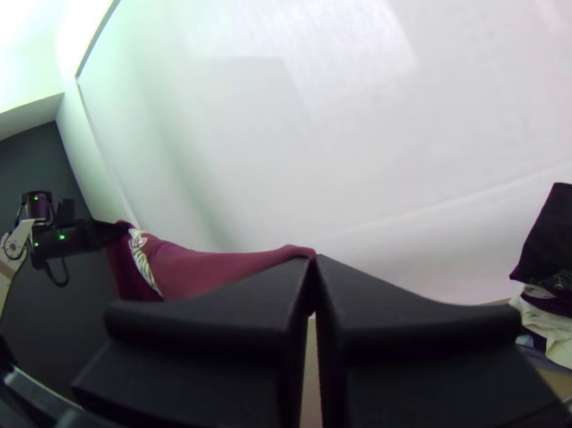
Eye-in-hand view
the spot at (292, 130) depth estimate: 640 mm
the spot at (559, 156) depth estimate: 370 mm
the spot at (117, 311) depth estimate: 42 mm
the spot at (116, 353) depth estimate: 40 mm
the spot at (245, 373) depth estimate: 39 mm
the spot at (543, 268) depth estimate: 275 mm
